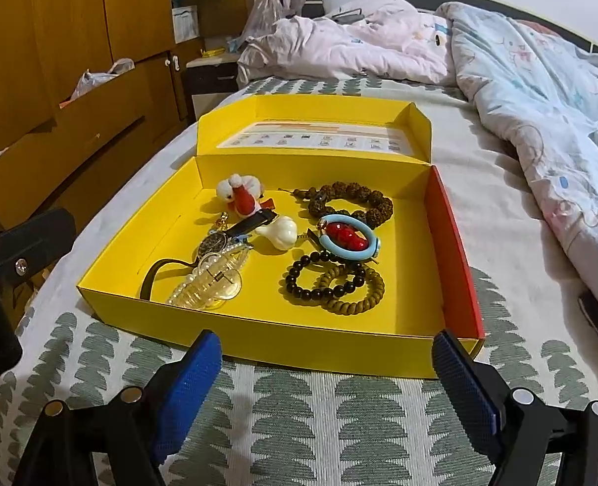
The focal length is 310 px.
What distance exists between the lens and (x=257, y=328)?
0.193 metres

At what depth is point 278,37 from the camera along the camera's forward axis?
0.827m

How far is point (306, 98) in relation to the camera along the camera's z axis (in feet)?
1.891

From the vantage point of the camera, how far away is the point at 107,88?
2.775 feet

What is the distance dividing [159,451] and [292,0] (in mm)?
1620

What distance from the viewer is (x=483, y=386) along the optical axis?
0.216ft

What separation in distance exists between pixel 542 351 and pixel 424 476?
0.519 feet

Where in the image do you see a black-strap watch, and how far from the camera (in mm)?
[212, 243], 311 mm

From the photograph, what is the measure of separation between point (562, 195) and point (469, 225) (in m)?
0.161

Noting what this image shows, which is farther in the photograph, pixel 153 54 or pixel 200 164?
pixel 153 54

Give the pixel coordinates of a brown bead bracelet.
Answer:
[351, 200]

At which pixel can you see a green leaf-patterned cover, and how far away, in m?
(331, 455), 0.172 m

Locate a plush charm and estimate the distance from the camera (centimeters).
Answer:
(241, 196), 33.8 centimeters

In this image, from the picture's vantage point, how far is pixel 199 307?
0.833 feet

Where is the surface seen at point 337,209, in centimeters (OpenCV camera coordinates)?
(4.6, -4.1, 36.5)

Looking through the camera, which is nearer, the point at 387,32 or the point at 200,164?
the point at 200,164

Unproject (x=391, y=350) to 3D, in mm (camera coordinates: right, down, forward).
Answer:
(58, 68, 179)

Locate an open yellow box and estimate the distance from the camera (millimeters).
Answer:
(123, 262), 287 millimeters

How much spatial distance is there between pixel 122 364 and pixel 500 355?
13.18 inches

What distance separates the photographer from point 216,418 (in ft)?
0.660

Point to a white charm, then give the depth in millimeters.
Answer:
(280,230), 292 millimeters

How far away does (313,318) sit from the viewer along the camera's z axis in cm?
24.5

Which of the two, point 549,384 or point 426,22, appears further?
point 426,22
